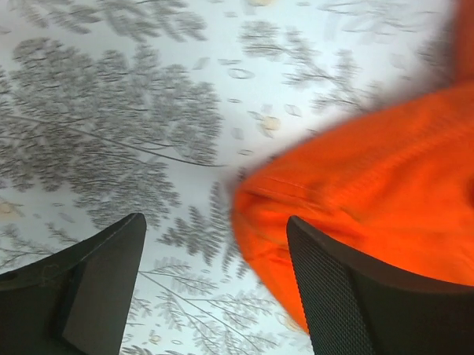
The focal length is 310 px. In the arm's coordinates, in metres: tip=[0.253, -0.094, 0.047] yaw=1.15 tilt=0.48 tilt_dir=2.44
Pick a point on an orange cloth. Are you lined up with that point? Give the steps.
Orange cloth: pixel (383, 181)
Where the gripper would land: (205, 189)
Gap right in the picture ≈ 0.092 m
Gap up in the picture ≈ 0.013 m
Picture right, in the arm's axes = (cos(yaw), sin(yaw)) = (cos(1.15), sin(1.15)) = (0.408, 0.913)
Picture up, in the arm's axes = (-sin(yaw), cos(yaw)) = (-0.913, 0.408)
Move = gap right · picture right + gap up · picture up = 0.092 · (0.408, 0.913) + 0.013 · (-0.913, 0.408) = (0.026, 0.089) m
Target = tip + move = (0.253, -0.094) + (0.026, 0.089) = (0.279, -0.005) m
Length of the move = √(0.026² + 0.089²) = 0.093 m
Lined up (within 0.02 m)? 0.093 ≥ 0.02, so no
